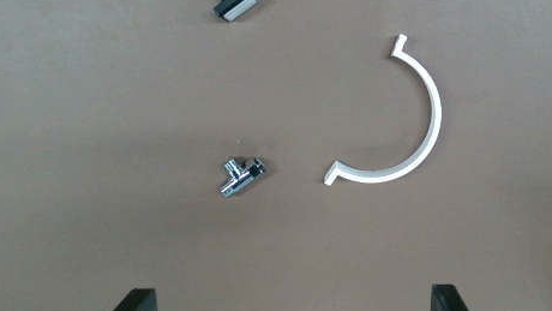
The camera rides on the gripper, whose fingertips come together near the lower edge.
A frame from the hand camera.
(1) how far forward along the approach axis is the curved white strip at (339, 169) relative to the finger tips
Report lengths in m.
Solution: About 0.379 meters along the axis.
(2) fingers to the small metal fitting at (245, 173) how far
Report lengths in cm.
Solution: Approximately 39.4 centimeters.
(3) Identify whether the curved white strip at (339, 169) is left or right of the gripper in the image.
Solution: Should be right.
